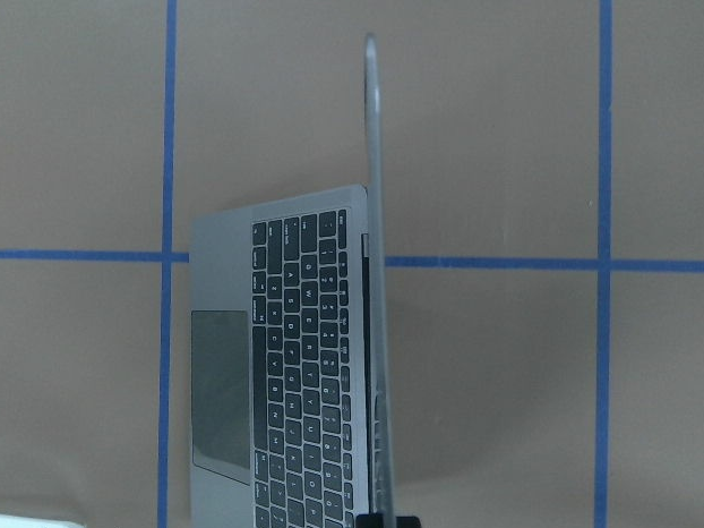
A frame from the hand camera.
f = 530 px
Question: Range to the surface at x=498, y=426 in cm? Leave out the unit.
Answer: 44.9

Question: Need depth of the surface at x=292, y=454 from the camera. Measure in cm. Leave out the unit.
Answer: 36.8

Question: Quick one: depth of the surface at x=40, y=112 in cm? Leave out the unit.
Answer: 53.9

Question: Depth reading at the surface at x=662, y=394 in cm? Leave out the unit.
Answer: 42.9

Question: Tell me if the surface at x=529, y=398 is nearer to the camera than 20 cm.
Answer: no

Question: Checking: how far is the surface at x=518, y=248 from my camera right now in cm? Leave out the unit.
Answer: 45.2

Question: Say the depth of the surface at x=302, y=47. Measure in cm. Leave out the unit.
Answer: 49.1

